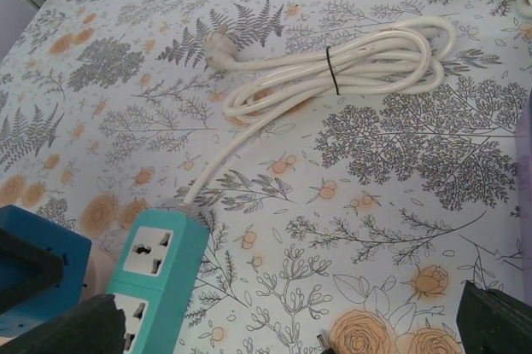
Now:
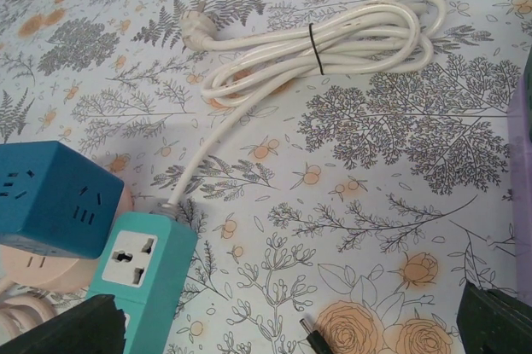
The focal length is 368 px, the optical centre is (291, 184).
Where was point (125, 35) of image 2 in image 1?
[150, 54]
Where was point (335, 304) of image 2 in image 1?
[349, 313]
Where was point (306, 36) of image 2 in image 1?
[323, 59]
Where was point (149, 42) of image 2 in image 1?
[172, 61]
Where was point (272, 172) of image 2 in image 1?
[290, 187]
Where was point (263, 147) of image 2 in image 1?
[281, 162]
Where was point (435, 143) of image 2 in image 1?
[445, 161]
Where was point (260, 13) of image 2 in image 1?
[279, 35]
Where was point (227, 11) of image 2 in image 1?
[247, 33]
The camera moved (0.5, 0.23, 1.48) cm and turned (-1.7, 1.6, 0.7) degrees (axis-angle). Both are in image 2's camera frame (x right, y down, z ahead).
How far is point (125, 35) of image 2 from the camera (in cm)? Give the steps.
In image 1: (150, 54)
Lens distortion: small
With the camera's turn undone = (150, 54) rotated by (1.7, -1.6, -0.7) degrees = (135, 42)
Parallax in x = 135 - 125 = 10 px
Pixels from centre = 135 - 291 = -156 px
Depth = (focal length × move right - pixels from centre × move ahead) / parallax = (368 × 0.5 - (-156) × 1.48) / 10 = (184 - (-230.88)) / 10 = 414.88 / 10 = 41.5 cm
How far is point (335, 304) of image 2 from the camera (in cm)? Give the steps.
In image 1: (349, 313)
Lens distortion: small
With the camera's turn undone = (349, 313) rotated by (1.7, -1.6, -0.7) degrees = (339, 300)
Parallax in x = 339 - 335 = 4 px, too small to triangulate
Estimated depth ≈ 21.4 cm
